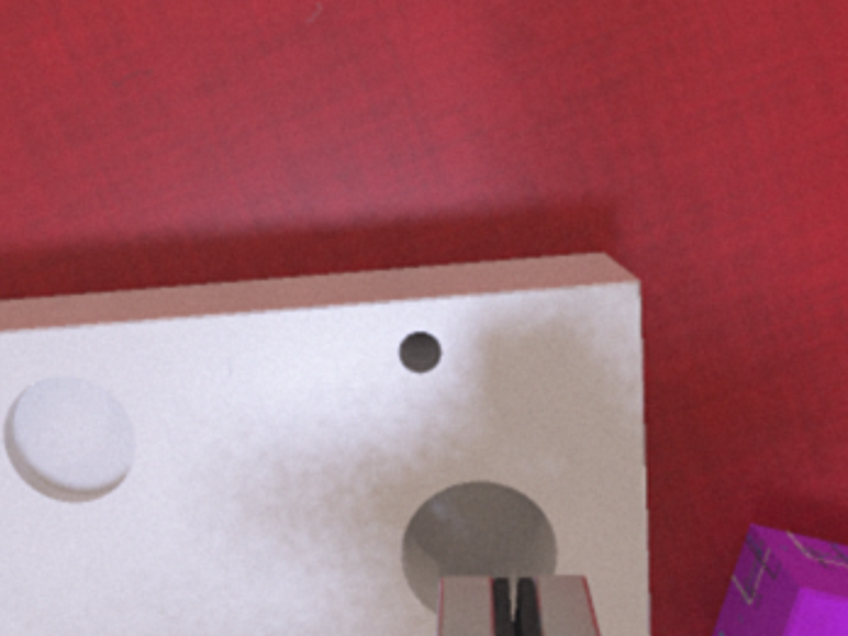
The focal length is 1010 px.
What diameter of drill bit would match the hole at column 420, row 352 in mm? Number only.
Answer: 7
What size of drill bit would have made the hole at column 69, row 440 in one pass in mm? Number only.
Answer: 23
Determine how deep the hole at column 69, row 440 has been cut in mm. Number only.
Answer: 4
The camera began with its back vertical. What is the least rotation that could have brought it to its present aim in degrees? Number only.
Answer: 79
